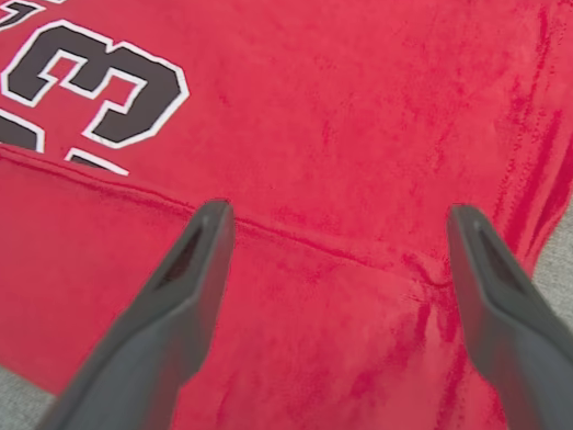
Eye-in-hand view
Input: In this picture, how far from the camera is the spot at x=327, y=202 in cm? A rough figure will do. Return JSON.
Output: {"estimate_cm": 18}
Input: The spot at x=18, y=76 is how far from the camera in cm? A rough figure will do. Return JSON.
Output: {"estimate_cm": 22}
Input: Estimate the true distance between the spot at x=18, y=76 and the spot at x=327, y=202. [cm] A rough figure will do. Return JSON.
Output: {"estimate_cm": 14}
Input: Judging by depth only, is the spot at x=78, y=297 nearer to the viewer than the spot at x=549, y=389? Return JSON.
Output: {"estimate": false}
